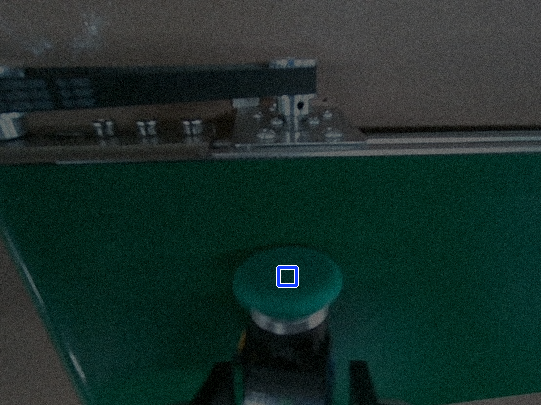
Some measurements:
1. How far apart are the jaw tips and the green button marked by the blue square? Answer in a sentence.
The gap is 0.053 m.
